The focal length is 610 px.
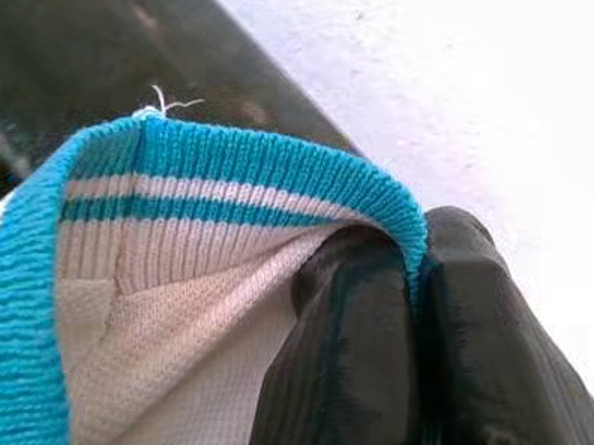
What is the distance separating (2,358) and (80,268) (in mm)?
22

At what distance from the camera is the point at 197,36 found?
0.244 meters

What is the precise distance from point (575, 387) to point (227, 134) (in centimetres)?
5.2

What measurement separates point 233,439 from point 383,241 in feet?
0.121

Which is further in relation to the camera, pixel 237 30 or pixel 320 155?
pixel 237 30

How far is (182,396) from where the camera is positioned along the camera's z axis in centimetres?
9.3

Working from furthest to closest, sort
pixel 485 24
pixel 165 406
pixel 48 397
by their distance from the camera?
1. pixel 485 24
2. pixel 165 406
3. pixel 48 397

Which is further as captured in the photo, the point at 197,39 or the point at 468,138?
the point at 468,138

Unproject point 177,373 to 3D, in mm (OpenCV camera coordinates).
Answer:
(-17, 22, 91)

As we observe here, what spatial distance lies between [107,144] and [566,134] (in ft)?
1.278

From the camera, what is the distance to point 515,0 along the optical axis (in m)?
0.386

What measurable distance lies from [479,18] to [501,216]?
0.138 m

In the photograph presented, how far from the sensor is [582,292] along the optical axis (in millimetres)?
426

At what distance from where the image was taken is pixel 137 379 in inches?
3.52

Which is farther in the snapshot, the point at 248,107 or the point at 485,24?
the point at 485,24

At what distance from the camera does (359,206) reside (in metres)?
0.083

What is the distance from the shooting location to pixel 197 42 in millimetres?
245

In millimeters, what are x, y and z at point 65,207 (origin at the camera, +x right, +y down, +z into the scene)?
(-29, -2, 79)

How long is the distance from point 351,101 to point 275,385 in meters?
0.375

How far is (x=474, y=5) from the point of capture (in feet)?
1.281

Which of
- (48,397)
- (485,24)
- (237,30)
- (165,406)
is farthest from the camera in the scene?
(485,24)

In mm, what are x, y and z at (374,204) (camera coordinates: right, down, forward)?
(10, -2, 82)

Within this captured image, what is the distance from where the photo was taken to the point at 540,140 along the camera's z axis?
40.7 cm
